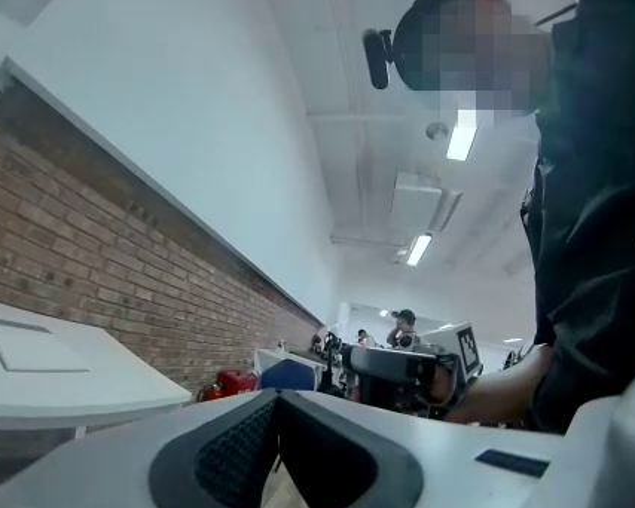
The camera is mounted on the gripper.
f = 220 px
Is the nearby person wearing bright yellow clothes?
No, the nearby person's clothes are dark.
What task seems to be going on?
It isn't clear; a person is standing by a white surface with a device near their hand, but no specific task can be made out.
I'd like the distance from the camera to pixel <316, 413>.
It's roughly 0.08 metres from the lens.
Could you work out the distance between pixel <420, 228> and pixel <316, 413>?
I'd say 3.36 metres.
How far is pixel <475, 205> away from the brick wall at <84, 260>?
I get 3.83 metres.
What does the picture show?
A low, tilted view over a white surface shows a person in dark clothing with a blurred face close by on the right, a brick and white wall on the left, and other people and equipment in the background.
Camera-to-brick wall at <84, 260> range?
About 0.59 metres.
